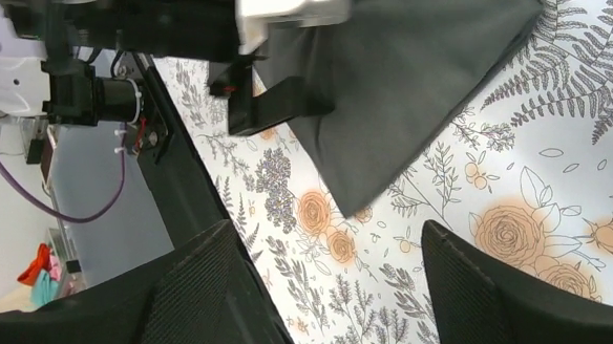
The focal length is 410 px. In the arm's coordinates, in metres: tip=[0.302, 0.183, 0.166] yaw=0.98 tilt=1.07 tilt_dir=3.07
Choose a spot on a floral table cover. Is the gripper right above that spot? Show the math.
Floral table cover: at (546, 174)
Spot straight below the gripper: (492, 205)
Gap right in the image: about 0.031 m
Gap up in the image: about 0.020 m
Image right, in the arm's axes = (cos(yaw), sin(yaw)) = (cos(0.98), sin(0.98)) = (0.557, 0.830)
Image up, in the arm's axes = (-sin(yaw), cos(yaw)) = (-0.830, 0.557)
Move = gap right * image right + gap up * image up = 0.031 * (0.557, 0.830) + 0.020 * (-0.830, 0.557) = (0.001, 0.037) m
Goal = tip + move = (0.302, 0.183) + (0.001, 0.037) = (0.303, 0.220) m
Length of the move = sqrt(0.001^2 + 0.037^2) = 0.037 m
Lined up (within 0.02 m)? 0.037 >= 0.02, so no
